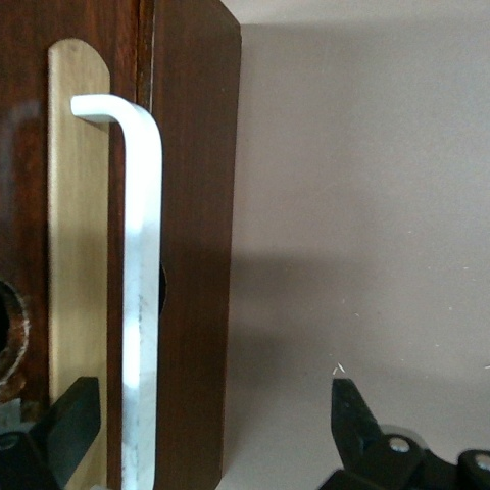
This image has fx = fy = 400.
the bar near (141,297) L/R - Left.
